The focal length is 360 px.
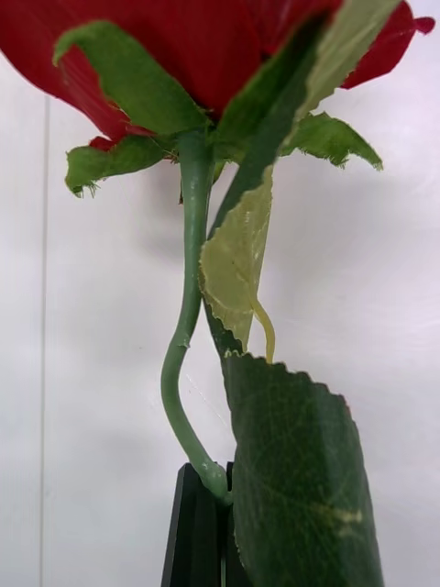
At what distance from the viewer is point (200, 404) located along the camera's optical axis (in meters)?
0.144

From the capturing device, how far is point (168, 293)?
0.138 meters

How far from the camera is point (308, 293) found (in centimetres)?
13.8

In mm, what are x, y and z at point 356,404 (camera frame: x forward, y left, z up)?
(144, -56, -44)

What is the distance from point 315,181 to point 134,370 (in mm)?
100

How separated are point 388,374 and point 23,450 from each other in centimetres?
15.1

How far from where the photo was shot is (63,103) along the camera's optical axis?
13.0cm

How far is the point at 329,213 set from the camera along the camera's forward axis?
13.5cm

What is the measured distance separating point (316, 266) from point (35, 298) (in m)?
0.109

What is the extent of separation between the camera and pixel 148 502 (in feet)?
0.489

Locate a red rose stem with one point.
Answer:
(188,321)

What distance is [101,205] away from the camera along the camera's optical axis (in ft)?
0.441

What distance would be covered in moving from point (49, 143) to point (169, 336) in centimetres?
8.4

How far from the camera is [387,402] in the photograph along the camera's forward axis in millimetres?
144

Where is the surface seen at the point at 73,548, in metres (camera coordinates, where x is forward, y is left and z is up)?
(0.152, 0.060, -0.108)
